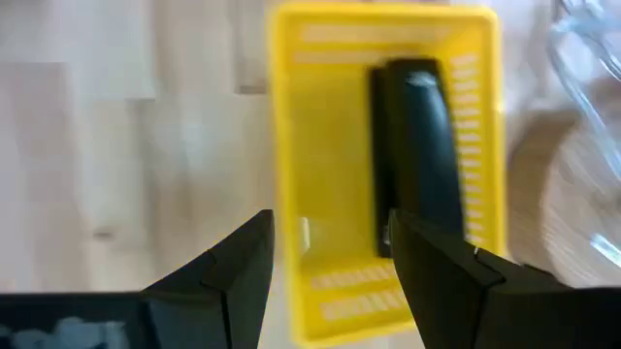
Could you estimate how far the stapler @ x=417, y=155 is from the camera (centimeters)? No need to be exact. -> 16
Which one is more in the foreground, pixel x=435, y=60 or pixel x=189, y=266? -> pixel x=189, y=266
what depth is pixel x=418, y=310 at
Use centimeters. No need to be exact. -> 9
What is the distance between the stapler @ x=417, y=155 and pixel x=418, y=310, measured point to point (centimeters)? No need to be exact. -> 9
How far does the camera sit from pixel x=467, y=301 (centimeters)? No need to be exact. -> 7
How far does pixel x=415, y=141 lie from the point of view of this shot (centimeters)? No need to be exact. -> 16
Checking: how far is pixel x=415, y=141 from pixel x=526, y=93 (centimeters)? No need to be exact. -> 13
